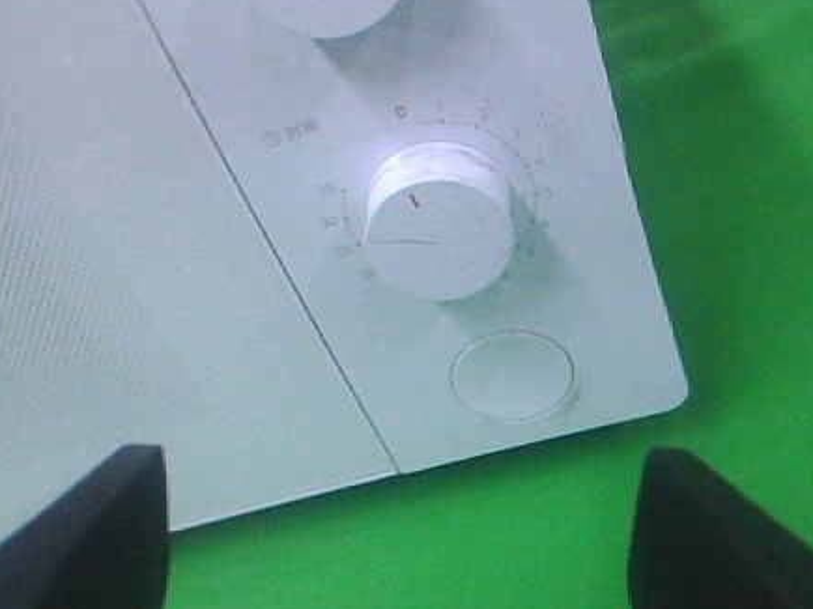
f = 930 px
vector from the fingertips to the round button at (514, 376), camera axes (x right, y down, z forward), in inches? (1.3, -0.1, 5.7)
